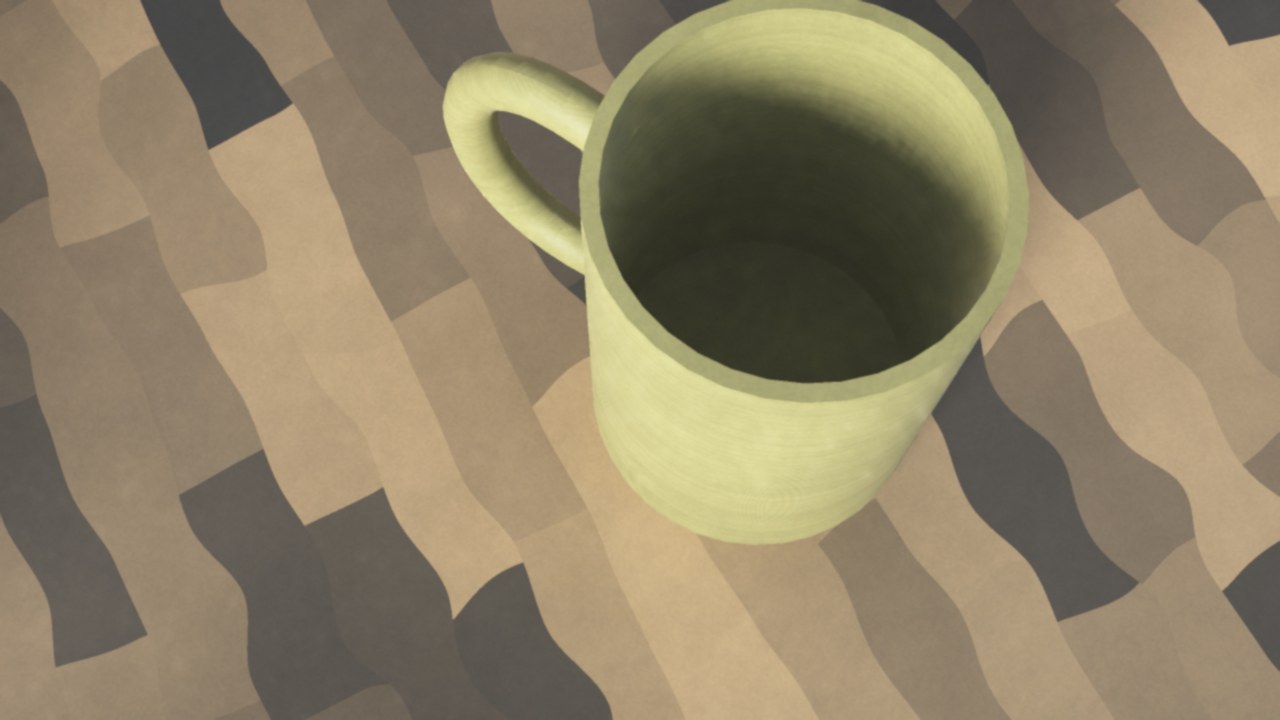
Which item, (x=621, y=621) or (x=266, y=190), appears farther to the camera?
(x=266, y=190)

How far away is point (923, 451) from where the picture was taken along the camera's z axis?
13.04 inches

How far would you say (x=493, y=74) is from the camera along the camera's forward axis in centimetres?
26.5

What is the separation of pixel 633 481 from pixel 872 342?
2.35 inches

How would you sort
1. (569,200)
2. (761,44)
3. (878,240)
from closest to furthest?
(761,44) < (878,240) < (569,200)

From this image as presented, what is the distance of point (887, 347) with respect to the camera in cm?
33.4

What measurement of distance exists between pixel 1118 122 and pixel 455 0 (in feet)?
0.506

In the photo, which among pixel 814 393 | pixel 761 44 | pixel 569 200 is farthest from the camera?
pixel 569 200

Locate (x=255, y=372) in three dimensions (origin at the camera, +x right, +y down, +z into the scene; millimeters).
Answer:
(-82, 3, 336)

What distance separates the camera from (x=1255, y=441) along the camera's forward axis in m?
0.333

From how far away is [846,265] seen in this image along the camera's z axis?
0.336 metres

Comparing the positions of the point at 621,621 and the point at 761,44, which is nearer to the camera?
the point at 761,44

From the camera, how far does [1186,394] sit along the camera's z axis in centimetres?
33.6

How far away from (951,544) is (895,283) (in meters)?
0.055

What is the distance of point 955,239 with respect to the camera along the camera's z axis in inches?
10.92

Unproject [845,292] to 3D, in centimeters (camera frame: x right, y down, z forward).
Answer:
(4.4, -1.5, 33.8)

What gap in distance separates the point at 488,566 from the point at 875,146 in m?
0.116

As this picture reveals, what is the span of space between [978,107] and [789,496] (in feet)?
0.261

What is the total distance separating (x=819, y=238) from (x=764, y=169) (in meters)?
0.031

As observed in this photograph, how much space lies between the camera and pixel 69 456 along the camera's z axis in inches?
12.97

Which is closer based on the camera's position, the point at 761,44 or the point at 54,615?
the point at 761,44

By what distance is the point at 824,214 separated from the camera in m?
0.321

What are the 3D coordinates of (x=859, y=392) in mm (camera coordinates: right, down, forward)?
(32, 5, 231)
